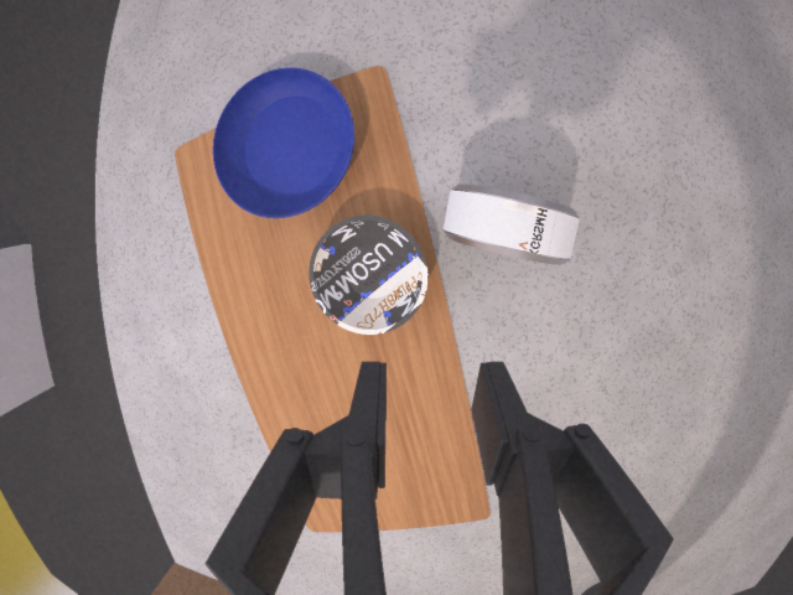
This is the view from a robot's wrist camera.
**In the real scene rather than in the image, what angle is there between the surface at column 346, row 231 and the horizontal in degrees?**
About 51 deg.

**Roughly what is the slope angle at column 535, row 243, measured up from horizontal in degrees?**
About 12 deg.

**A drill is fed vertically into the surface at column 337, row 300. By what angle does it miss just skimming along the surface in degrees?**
About 42 deg.

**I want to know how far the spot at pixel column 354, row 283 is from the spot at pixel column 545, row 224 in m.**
About 0.154m.

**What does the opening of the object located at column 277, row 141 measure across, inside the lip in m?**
About 0.113m.

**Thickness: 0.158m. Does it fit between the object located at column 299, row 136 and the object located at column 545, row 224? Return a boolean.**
False

